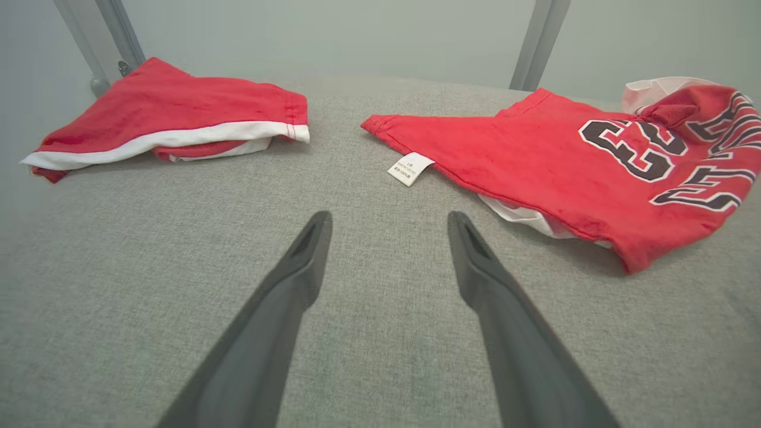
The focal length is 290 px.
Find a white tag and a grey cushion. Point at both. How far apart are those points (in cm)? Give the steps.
White tag: pixel (411, 165), depth ≈ 22.8 cm
Grey cushion: pixel (151, 242), depth ≈ 18.0 cm
Offset across the image ≈ 17.7 cm
Depth offset = 22.8 - 18.0 = 4.8 cm
Straight-line distance = sqrt(offset across the image^2 + depth offset^2) = sqrt(17.7^2 + 4.8^2) = 18.3 cm
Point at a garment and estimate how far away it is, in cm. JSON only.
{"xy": [173, 113], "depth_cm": 22.9}
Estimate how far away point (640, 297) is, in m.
0.163
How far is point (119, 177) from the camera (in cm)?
22.1
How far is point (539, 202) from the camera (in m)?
0.186
